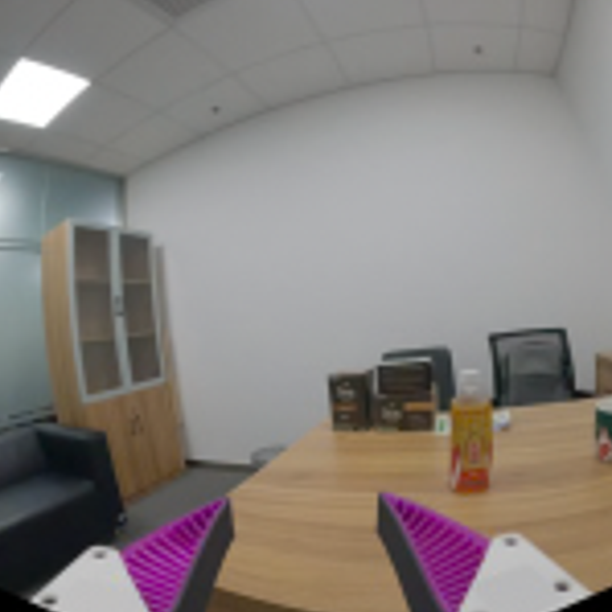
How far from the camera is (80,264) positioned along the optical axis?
5.845 feet

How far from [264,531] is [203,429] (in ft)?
7.231

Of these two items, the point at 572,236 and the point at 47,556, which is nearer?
the point at 47,556

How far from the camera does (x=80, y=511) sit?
3.839ft

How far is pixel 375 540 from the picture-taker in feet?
1.215

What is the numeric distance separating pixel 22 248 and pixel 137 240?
33.54 inches

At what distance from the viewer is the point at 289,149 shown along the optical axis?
219.7 cm

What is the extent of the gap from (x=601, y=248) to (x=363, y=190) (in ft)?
4.903

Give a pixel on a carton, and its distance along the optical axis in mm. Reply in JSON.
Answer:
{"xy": [408, 400], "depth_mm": 793}

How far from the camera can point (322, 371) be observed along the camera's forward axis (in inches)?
83.36

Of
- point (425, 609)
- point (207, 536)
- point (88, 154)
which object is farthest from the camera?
point (88, 154)

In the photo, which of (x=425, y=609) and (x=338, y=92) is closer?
(x=425, y=609)

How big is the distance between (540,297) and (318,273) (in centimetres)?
129.9

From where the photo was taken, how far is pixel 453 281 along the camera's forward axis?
1.856 metres

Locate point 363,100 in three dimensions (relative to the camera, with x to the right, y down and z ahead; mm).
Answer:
(363, -1351, 2028)

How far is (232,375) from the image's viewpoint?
92.02 inches

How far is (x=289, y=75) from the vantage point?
73.30 inches

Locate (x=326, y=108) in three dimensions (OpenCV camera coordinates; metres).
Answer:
(0.132, -1.318, 2.112)
